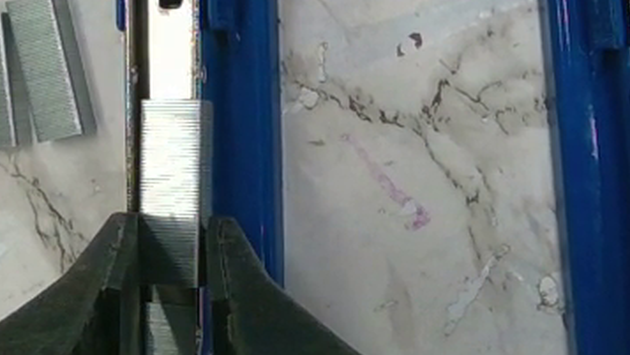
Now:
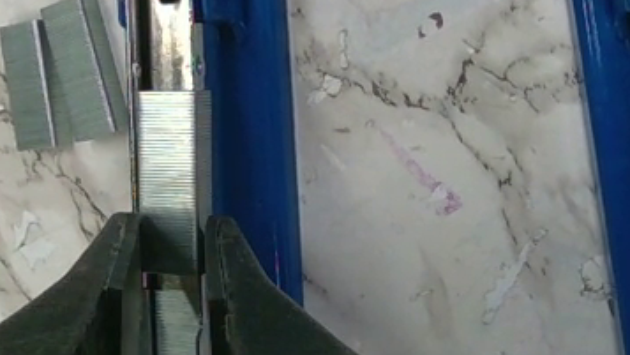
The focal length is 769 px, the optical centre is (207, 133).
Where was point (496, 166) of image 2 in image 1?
[465, 185]
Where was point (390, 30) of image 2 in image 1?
[370, 47]
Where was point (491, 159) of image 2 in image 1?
[461, 178]
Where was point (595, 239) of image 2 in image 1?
[554, 256]
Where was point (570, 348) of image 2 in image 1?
out of view
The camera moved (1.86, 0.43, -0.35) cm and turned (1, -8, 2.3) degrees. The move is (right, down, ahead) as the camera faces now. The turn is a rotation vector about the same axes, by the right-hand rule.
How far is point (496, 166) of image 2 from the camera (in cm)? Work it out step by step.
Same point in image 1: (465, 185)
Lens distortion: small
With the camera's turn undone = (465, 185) rotated by (-1, 8, -2.3) degrees = (594, 189)
Disparity in x = 594 − 496 = 98 px
Pixels from centre = 594 − 207 = 387 px
Depth = (focal length × move right − pixels from centre × move ahead) / disparity = (769 × 1.86 − 387 × (-0.35)) / 98 = (1430.34 − (-135.45)) / 98 = 1565.79 / 98 = 16.0 cm
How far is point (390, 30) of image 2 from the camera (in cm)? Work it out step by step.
Same point in image 1: (370, 47)
Lens distortion: small
With the camera's turn undone = (370, 47) rotated by (-1, 8, -2.3) degrees = (482, 48)
Disparity in x = 482 − 390 = 92 px
Pixels from centre = 482 − 207 = 275 px
Depth = (focal length × move right − pixels from centre × move ahead) / disparity = (769 × 1.86 − 275 × (-0.35)) / 92 = (1430.34 − (-96.25)) / 92 = 1526.59 / 92 = 16.6 cm
